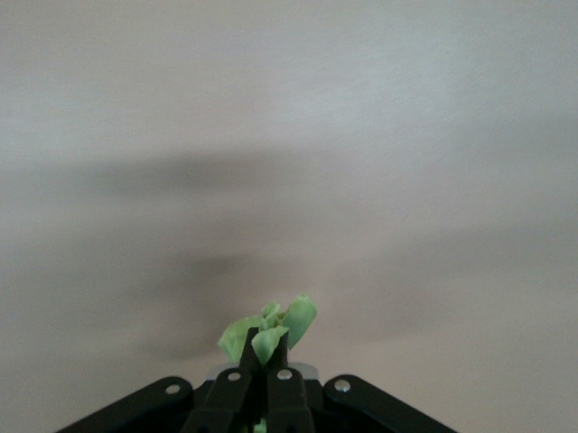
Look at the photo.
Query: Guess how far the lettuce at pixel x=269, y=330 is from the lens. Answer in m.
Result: It's 0.151 m away.
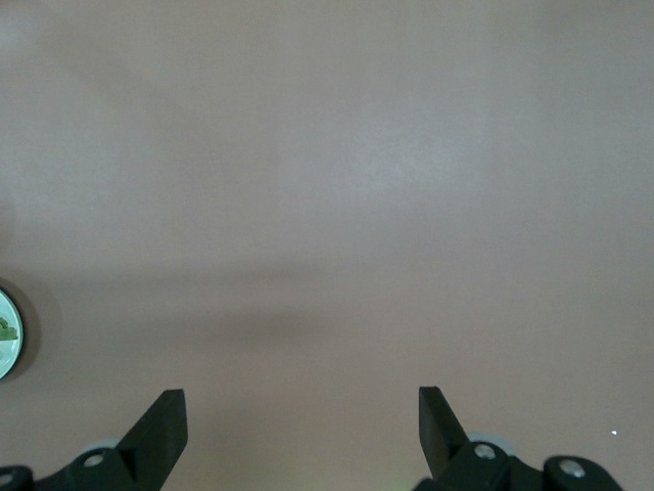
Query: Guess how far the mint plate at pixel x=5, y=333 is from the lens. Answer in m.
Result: It's 0.647 m away.
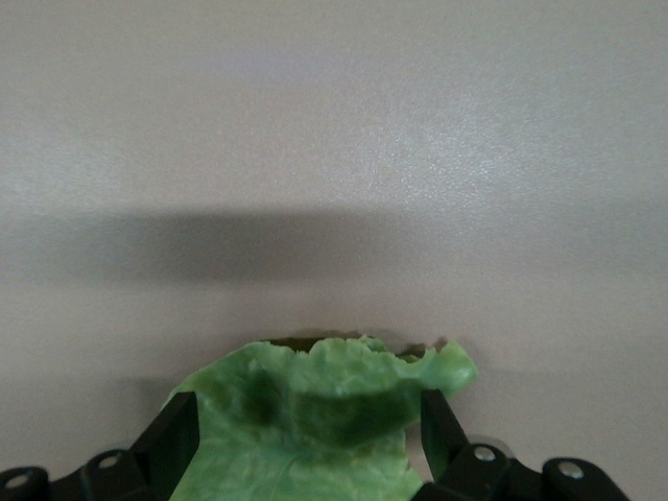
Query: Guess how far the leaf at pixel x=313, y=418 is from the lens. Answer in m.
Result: It's 0.143 m away.
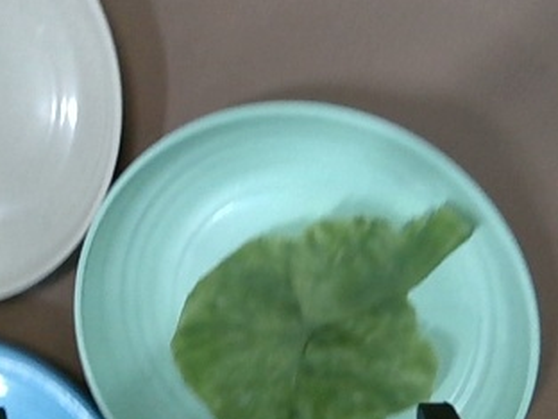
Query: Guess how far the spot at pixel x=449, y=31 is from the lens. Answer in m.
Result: It's 0.278 m away.
